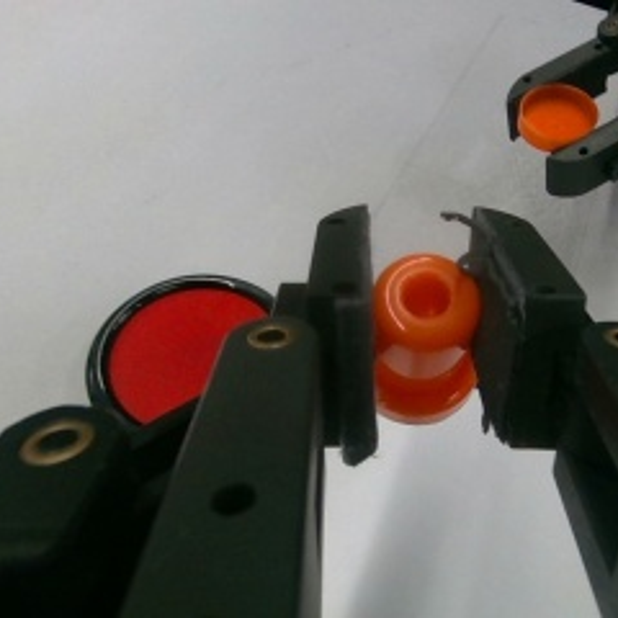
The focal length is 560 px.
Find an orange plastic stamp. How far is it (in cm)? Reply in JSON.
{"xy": [423, 289], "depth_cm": 9.9}
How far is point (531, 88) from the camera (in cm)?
19.6
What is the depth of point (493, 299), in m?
0.09
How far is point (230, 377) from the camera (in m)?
0.07
